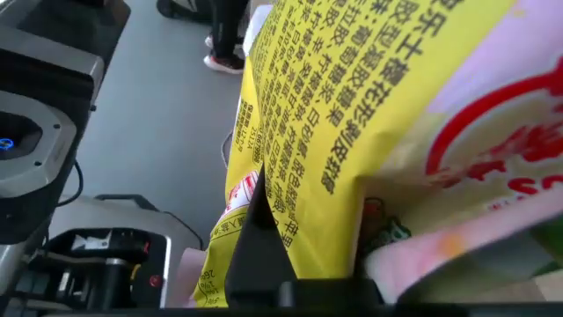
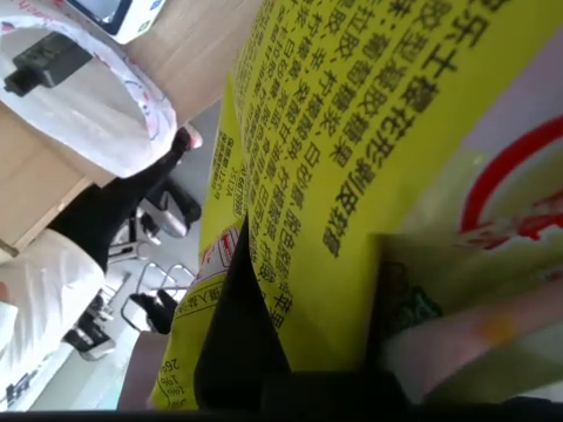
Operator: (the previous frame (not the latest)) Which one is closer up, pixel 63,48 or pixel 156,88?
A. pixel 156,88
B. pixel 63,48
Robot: B
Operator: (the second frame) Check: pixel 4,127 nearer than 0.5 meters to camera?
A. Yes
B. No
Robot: B
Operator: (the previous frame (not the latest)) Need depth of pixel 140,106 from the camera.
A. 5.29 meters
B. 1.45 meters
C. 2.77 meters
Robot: B
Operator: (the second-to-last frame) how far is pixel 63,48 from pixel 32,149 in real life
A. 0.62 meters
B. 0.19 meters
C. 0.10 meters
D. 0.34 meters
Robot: B
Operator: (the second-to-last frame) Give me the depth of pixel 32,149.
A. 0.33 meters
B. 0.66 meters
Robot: A
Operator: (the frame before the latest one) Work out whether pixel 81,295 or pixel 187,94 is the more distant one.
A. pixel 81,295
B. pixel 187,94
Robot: B
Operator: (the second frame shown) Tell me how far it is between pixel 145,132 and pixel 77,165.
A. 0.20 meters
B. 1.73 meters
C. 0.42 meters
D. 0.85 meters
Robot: C
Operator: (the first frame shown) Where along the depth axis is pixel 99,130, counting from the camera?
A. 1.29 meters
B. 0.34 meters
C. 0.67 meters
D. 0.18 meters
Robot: A
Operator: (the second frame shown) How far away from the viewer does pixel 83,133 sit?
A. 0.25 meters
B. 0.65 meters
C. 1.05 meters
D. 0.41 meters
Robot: B
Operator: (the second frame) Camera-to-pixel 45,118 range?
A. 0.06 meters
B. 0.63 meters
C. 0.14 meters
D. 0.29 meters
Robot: B
